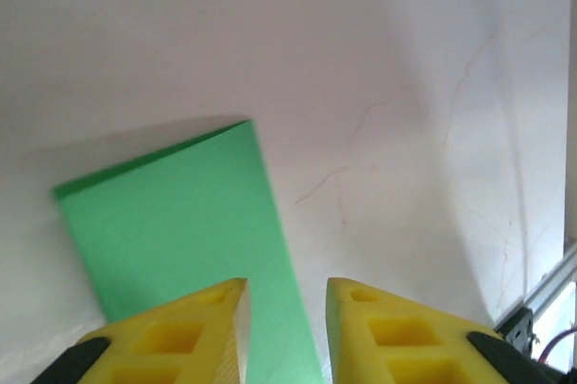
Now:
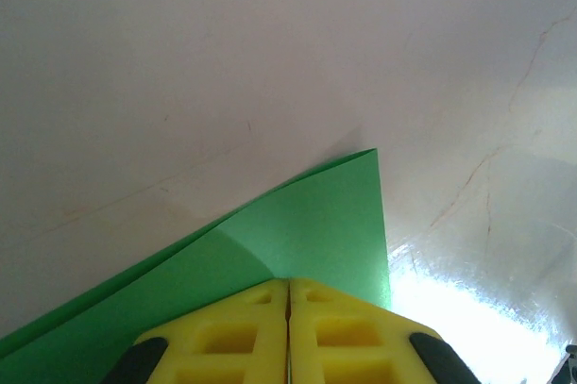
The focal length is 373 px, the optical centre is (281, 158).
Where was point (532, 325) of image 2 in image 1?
hidden
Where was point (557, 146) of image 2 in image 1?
[394, 180]
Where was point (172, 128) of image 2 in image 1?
[159, 111]
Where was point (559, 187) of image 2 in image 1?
[403, 211]
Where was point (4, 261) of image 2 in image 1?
[89, 147]
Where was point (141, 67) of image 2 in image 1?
[152, 86]
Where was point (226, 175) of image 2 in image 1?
[179, 137]
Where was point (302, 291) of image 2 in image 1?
on the gripper
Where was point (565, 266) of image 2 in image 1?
[425, 280]
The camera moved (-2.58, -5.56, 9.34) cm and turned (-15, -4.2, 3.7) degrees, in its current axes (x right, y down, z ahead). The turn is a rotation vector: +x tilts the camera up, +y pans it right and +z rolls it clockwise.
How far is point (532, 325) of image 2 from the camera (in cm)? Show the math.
In image 1: hidden, so can't triangulate
Estimated depth ~ 22.2 cm
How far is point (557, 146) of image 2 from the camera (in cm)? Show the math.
In image 1: (394, 180)
Lens distortion: small
Corrected for the turn = (394, 180) rotated by (15, 4.2, -3.7) degrees = (426, 72)
Parallax in x = 426 - 557 = -131 px
Pixels from centre = 426 - 281 = 145 px
Depth = (focal length * move right - pixels from centre * move ahead) / parallax = (373 * (-2.58) - 145 * 9.34) / (-131) = (-962.34 - 1354.3) / (-131) = -2316.64 / (-131) = 17.7 cm
